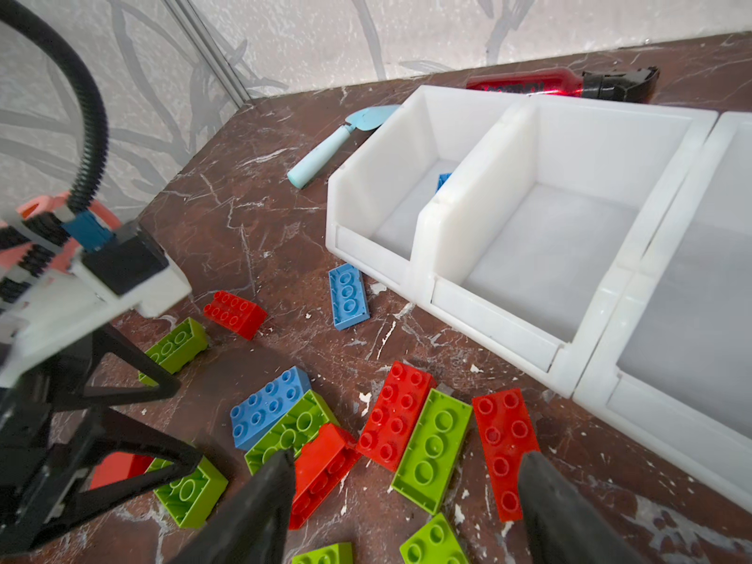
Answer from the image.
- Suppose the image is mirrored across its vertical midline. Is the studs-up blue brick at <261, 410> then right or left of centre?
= right
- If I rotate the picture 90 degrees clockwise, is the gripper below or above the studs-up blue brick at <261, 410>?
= below
